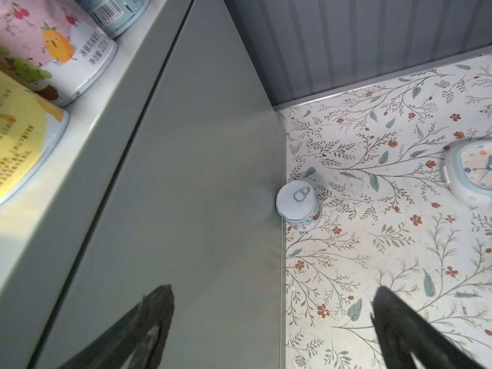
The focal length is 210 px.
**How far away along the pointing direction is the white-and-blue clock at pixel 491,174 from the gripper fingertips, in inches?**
8.5 inches

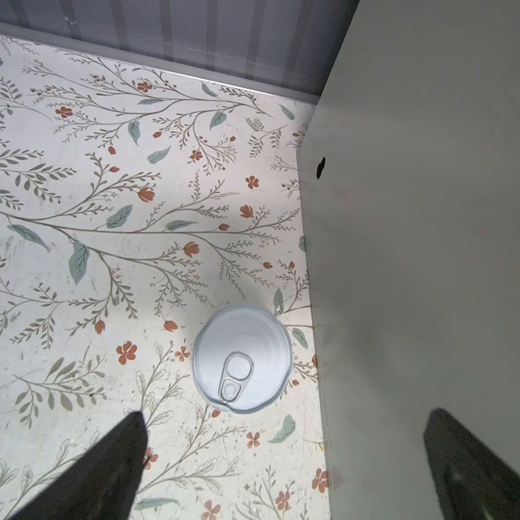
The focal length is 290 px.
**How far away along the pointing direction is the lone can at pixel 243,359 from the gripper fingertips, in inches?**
4.0 inches

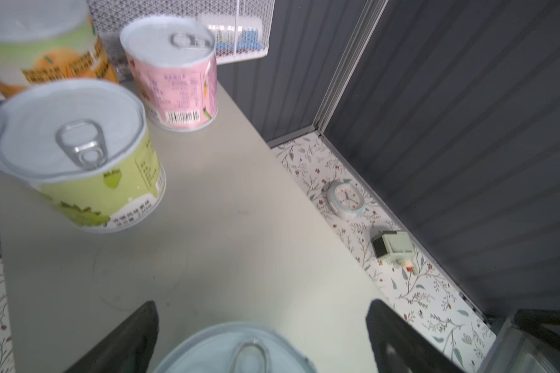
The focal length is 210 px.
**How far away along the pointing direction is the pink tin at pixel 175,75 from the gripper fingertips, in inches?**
5.1 inches

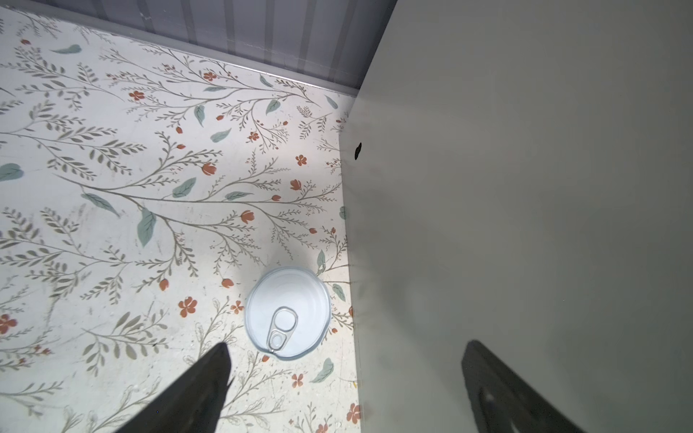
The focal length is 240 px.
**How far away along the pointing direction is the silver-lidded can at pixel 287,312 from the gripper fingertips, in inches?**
3.8 inches

